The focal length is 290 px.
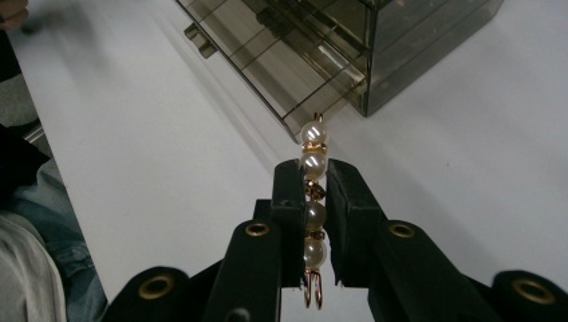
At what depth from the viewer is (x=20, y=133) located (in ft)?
4.32

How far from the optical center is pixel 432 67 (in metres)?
0.23

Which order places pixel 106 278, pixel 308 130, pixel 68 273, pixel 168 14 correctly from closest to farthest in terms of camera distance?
pixel 308 130
pixel 106 278
pixel 168 14
pixel 68 273

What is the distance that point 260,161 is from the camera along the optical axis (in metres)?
0.23

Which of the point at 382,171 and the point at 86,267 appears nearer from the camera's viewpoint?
the point at 382,171

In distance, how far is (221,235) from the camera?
219 millimetres

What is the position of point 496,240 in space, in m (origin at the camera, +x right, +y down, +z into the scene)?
(0.131, 0.049, 0.178)

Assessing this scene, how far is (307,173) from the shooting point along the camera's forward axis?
0.299 feet

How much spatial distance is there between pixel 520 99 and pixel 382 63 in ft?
0.37

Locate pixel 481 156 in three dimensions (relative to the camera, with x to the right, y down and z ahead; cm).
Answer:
(13.5, -0.3, 19.6)

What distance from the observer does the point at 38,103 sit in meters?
0.32

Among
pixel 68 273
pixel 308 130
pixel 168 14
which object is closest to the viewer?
pixel 308 130

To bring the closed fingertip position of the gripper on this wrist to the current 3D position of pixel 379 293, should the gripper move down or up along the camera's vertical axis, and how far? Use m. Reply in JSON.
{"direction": "down", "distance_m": 0.024}

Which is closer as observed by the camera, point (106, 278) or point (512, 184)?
point (512, 184)

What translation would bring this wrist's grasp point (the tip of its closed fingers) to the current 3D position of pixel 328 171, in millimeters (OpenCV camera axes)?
(6, -3, -19)

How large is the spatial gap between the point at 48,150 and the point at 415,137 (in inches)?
59.82

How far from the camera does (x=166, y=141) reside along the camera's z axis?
261 millimetres

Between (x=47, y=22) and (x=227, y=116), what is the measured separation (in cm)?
30.4

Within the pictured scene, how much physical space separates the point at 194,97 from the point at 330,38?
5.41 inches

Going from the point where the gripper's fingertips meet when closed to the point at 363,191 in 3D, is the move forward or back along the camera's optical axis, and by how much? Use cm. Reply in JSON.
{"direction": "back", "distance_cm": 3.4}

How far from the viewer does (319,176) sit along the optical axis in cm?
9.1

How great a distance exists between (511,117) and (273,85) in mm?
178

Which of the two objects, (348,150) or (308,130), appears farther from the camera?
(348,150)

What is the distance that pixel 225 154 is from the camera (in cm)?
24.2

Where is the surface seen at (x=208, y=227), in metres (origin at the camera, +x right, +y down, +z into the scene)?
(-0.058, 0.051, 0.223)

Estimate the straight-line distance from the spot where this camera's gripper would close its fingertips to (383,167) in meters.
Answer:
0.12

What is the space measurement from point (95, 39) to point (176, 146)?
0.19 m
